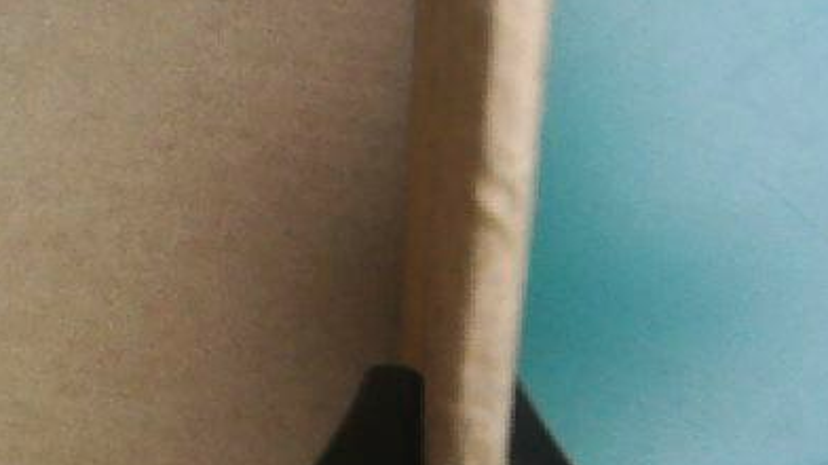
- the box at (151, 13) L-R distance from jaws (centimeters): left: 4.9
- distance camera to the box (centimeters): 17.9
- the box offset above or below gripper aim (wrist camera) (centimeters): up: 3.5
